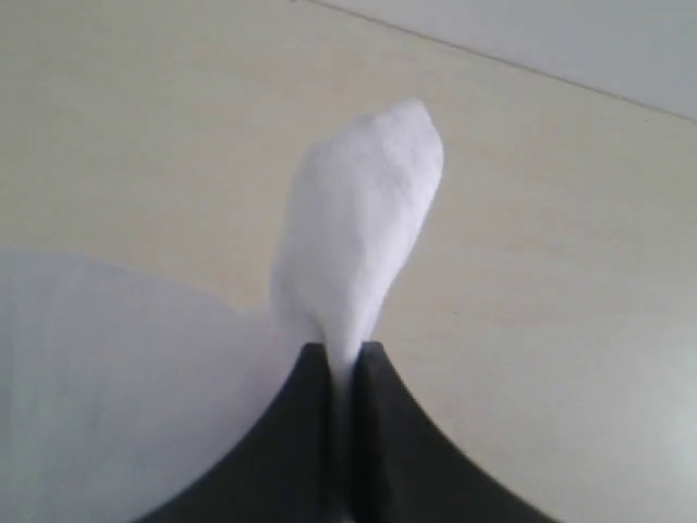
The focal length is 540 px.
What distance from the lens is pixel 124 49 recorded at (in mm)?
259

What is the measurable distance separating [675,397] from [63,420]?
35.1cm

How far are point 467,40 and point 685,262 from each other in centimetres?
21.3

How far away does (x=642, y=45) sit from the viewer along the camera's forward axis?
11.80 inches

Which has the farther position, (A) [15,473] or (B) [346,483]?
(A) [15,473]

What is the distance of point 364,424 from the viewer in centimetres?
9.0

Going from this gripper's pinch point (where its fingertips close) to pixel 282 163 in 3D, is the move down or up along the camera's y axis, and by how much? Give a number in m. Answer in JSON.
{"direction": "up", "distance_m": 0.070}

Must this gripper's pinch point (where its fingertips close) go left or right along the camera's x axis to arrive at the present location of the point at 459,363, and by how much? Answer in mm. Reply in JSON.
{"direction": "right", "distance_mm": 62}

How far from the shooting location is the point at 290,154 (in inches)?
11.02

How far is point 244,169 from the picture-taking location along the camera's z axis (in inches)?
10.63

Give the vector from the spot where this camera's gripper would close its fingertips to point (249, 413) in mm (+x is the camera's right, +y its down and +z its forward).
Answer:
(-43, 47, 122)

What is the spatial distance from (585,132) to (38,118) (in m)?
0.315

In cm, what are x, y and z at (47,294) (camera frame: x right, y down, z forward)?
(-12.6, 2.4, 22.8)

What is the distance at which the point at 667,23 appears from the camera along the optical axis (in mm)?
279

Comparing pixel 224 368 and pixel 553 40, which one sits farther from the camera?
pixel 553 40

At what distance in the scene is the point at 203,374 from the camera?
0.241 m

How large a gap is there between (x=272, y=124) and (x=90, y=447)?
168mm

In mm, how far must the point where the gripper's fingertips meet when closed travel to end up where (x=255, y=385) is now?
138

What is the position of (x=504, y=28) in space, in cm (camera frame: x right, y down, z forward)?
(8.8, -11.6, 30.1)

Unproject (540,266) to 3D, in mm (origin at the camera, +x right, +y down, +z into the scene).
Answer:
(117, 17, 326)

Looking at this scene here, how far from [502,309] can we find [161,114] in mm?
212

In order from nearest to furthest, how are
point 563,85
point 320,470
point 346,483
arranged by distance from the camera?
1. point 320,470
2. point 346,483
3. point 563,85

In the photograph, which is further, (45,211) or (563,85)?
(563,85)

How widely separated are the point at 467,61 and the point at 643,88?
121 mm

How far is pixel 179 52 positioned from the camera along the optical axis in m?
0.268

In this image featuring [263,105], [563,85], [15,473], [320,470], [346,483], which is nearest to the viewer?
[320,470]

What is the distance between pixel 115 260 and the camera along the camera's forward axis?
243 millimetres
